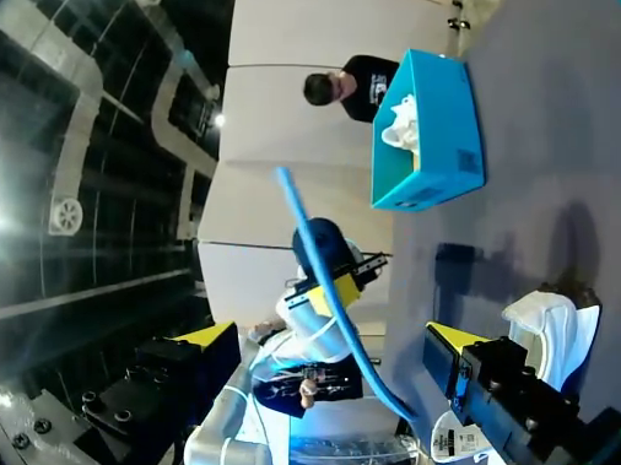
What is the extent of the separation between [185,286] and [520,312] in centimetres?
625.7

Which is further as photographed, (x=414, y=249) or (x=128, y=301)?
(x=128, y=301)

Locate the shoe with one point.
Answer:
[549,324]

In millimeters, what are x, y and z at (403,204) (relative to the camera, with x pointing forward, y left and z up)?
(648, -243, 75)

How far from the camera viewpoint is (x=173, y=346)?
0.076 metres

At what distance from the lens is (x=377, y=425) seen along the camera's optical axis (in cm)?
194.2

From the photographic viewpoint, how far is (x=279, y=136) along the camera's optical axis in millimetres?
1903

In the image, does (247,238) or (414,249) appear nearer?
(414,249)

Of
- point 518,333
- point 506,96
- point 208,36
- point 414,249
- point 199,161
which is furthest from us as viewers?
point 199,161

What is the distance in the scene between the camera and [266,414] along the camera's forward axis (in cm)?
175.6

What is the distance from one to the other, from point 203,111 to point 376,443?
21.300ft

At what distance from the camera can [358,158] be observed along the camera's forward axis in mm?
1930

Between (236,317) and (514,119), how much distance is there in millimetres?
2165

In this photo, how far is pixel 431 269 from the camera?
2.014 feet

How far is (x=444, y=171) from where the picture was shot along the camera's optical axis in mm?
395

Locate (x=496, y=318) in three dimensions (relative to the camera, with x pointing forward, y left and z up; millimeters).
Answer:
(331, -306, -145)

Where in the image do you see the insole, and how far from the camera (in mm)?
(459,438), 182 mm

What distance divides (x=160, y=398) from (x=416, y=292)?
0.743 meters

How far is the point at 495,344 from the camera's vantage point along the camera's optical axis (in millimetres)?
67
